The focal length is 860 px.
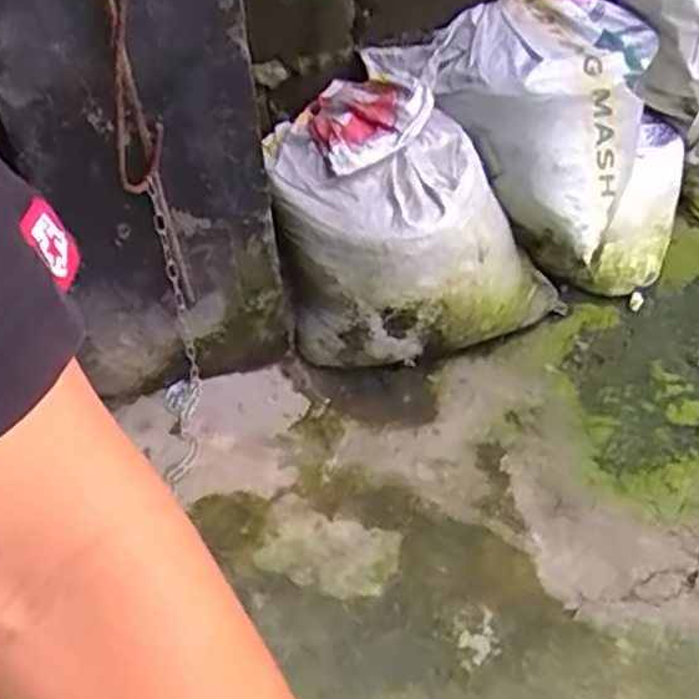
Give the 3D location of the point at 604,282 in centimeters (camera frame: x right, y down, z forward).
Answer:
(52.1, -13.7, 174.4)

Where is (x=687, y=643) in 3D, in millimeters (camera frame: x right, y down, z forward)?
(530, 461, 1346)

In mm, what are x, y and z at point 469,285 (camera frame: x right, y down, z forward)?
(208, -110, 1487)

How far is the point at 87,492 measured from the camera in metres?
0.252

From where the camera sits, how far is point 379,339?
1.529 m

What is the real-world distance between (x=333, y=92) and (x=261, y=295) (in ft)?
1.420

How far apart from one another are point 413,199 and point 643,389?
568 mm

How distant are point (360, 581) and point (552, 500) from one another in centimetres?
36.4

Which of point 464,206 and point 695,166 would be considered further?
point 695,166

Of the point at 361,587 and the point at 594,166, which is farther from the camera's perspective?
the point at 594,166

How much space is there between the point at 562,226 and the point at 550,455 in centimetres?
40.5

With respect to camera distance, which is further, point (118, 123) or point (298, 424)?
point (298, 424)

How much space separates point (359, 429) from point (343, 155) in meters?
0.486

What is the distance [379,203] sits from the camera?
4.754 ft

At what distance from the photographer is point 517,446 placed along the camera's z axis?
154.6 cm

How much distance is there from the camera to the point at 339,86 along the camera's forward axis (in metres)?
1.599

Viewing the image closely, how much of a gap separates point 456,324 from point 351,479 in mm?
328

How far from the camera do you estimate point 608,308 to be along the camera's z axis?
1.726 m

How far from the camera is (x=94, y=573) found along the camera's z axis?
0.830 ft

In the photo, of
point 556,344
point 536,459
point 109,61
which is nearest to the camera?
point 109,61

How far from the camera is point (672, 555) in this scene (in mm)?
1429

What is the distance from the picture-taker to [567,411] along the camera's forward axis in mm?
1597

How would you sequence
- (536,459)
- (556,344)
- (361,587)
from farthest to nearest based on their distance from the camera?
(556,344) → (536,459) → (361,587)
